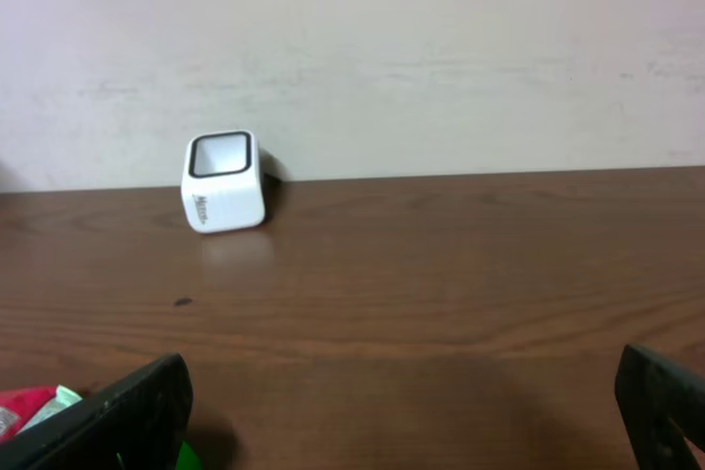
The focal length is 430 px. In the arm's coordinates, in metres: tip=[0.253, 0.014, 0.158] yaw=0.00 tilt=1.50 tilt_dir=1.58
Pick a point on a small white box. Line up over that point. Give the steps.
Small white box: at (223, 175)
Spot straight below the gripper: below the picture
Error right in the picture: about -0.203 m
Error up in the picture: about 0.380 m
Picture right, in the arm's axes = (cos(yaw), sin(yaw)) = (cos(0.00), sin(0.00)) = (1.000, 0.000)
Picture up, in the arm's axes = (-sin(yaw), cos(yaw)) = (0.000, 1.000)
Move = error right * picture right + error up * picture up = -0.203 * (1.000, 0.000) + 0.380 * (0.000, 1.000) = (-0.203, 0.380) m
New position = tip + move = (0.253, 0.014) + (-0.203, 0.380) = (0.050, 0.394) m
Distance to move = sqrt((-0.203)^2 + 0.380^2) = 0.431 m
Already lined up (within 0.02 m)? 0.431 >= 0.02, so no
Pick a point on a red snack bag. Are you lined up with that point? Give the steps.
Red snack bag: at (9, 406)
Spot straight below the gripper: below the picture
Error right in the picture: about -0.254 m
Error up in the picture: about 0.112 m
Picture right, in the arm's axes = (cos(yaw), sin(yaw)) = (cos(0.00), sin(0.00)) = (1.000, 0.000)
Picture up, in the arm's axes = (-sin(yaw), cos(yaw)) = (0.000, 1.000)
Move = error right * picture right + error up * picture up = -0.254 * (1.000, 0.000) + 0.112 * (0.000, 1.000) = (-0.254, 0.112) m
New position = tip + move = (0.253, 0.014) + (-0.254, 0.112) = (-0.001, 0.126) m
Distance to move = sqrt((-0.254)^2 + 0.112^2) = 0.278 m
Lined up (within 0.02 m)? 0.278 >= 0.02, so no
